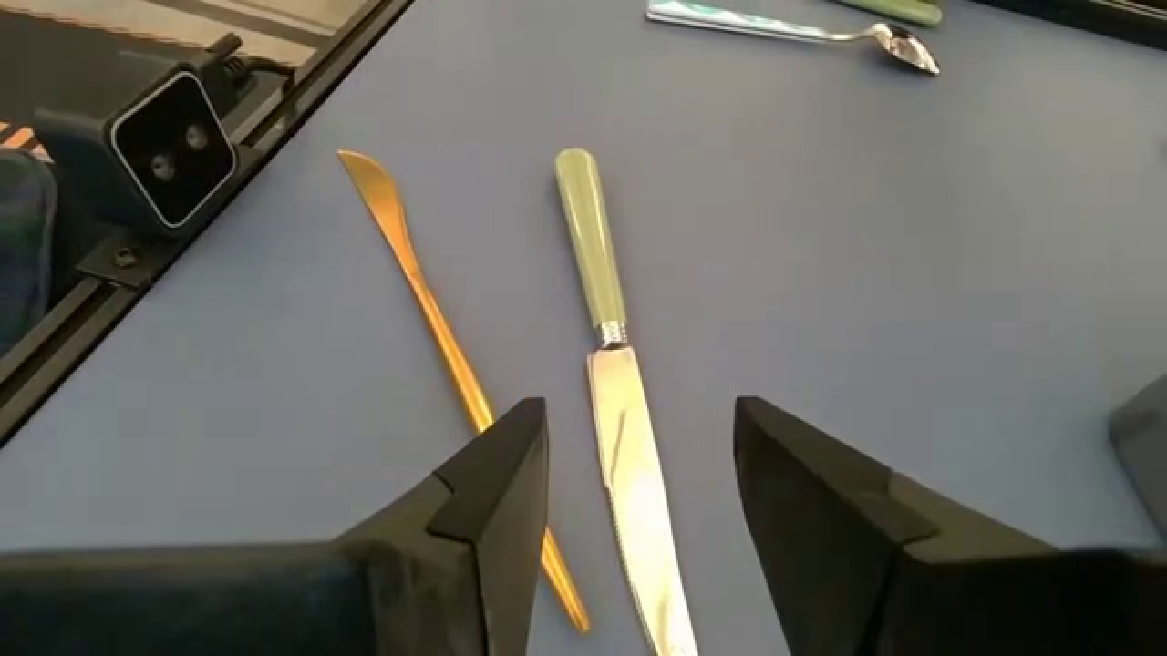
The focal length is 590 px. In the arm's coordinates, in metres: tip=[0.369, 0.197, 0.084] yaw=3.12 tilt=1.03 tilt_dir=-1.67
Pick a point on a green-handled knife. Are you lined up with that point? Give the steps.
Green-handled knife: pixel (629, 463)
Spot straight below the gripper: (582, 567)
Offset right in the image ~ 0.015 m
Offset up in the image ~ 0.033 m
Image right, in the arm's axes = (cos(yaw), sin(yaw)) = (cos(3.12), sin(3.12)) = (-1.000, 0.022)
Image up, in the arm's axes = (-sin(yaw), cos(yaw)) = (-0.022, -1.000)
Move = offset right * image right + offset up * image up = 0.015 * (-1.000, 0.022) + 0.033 * (-0.022, -1.000) = (-0.016, -0.033) m
New position = tip + move = (0.369, 0.197) + (-0.016, -0.033) = (0.353, 0.164) m
Length of the move = sqrt((-0.016)**2 + (-0.033)**2) = 0.037 m
Lined up (within 0.02 m)? 0.037 >= 0.02, so no
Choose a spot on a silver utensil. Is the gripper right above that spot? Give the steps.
Silver utensil: pixel (901, 48)
Spot straight below the gripper: (582, 567)
Offset right in the image ~ 0.209 m
Offset up in the image ~ 0.329 m
Image right, in the arm's axes = (cos(yaw), sin(yaw)) = (cos(3.12), sin(3.12)) = (-1.000, 0.022)
Image up, in the arm's axes = (-sin(yaw), cos(yaw)) = (-0.022, -1.000)
Move = offset right * image right + offset up * image up = 0.209 * (-1.000, 0.022) + 0.329 * (-0.022, -1.000) = (-0.216, -0.324) m
New position = tip + move = (0.369, 0.197) + (-0.216, -0.324) = (0.153, -0.127) m
Length of the move = sqrt((-0.216)**2 + (-0.324)**2) = 0.389 m
Lined up (within 0.02 m)? 0.389 >= 0.02, so no
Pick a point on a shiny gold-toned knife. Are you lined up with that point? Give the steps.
Shiny gold-toned knife: pixel (374, 183)
Spot straight below the gripper: (582, 567)
Offset right in the image ~ -0.093 m
Offset up in the image ~ 0.158 m
Image right, in the arm's axes = (cos(yaw), sin(yaw)) = (cos(3.12), sin(3.12)) = (-1.000, 0.022)
Image up, in the arm's axes = (-sin(yaw), cos(yaw)) = (-0.022, -1.000)
Move = offset right * image right + offset up * image up = -0.093 * (-1.000, 0.022) + 0.158 * (-0.022, -1.000) = (0.090, -0.160) m
New position = tip + move = (0.369, 0.197) + (0.090, -0.160) = (0.459, 0.037) m
Length of the move = sqrt(0.090**2 + (-0.160)**2) = 0.184 m
Lined up (within 0.02 m)? 0.184 >= 0.02, so no
